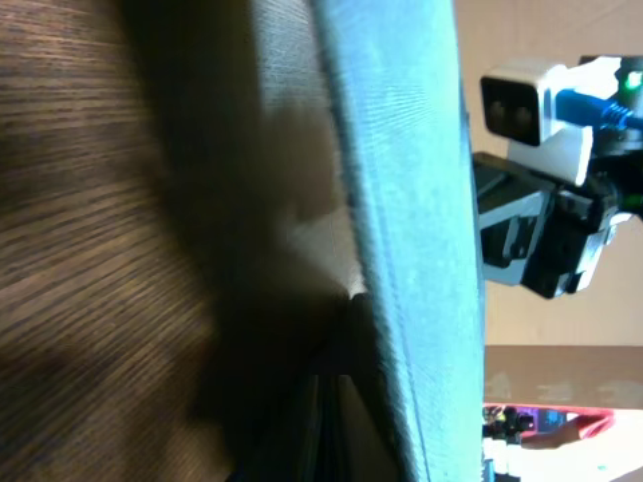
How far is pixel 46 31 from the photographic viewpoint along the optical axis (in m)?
0.092

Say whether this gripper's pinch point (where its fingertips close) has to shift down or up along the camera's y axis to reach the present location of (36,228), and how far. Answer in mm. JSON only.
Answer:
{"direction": "up", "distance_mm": 37}

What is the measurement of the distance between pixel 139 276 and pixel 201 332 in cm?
3.2

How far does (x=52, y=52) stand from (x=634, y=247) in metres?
0.962

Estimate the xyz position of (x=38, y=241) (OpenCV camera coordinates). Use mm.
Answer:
(-58, 0, 90)

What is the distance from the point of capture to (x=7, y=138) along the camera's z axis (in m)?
0.084

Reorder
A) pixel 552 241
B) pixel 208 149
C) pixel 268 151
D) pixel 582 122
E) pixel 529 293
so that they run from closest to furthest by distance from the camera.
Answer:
1. pixel 208 149
2. pixel 268 151
3. pixel 582 122
4. pixel 552 241
5. pixel 529 293

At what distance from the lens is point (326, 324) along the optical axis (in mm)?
235

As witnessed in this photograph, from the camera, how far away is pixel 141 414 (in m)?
0.114

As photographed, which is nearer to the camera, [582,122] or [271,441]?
[271,441]

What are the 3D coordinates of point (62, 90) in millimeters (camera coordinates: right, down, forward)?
(-56, -33, 95)

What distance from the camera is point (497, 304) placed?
0.912 m

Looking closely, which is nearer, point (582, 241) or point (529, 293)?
point (582, 241)

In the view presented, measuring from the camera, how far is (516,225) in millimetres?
251

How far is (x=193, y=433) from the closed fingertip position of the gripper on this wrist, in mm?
61

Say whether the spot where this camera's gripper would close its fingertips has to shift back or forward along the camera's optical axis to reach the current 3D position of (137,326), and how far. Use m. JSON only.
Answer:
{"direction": "forward", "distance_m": 0.018}

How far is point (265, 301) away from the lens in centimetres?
17.6

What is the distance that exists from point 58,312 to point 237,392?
0.078 meters

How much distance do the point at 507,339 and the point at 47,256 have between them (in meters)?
0.972

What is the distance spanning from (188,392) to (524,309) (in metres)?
0.898

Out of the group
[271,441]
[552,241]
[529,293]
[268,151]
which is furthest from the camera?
[529,293]

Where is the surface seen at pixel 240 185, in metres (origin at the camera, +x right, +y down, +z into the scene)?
(-0.029, -0.020, 0.159)

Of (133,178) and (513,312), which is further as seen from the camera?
(513,312)

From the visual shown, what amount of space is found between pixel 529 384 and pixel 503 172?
30.20 inches

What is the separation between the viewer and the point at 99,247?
0.340 feet

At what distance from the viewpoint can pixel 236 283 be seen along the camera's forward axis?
157 mm

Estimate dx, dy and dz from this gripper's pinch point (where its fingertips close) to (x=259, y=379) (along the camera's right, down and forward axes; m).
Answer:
(-0.025, 0.020, 0.075)
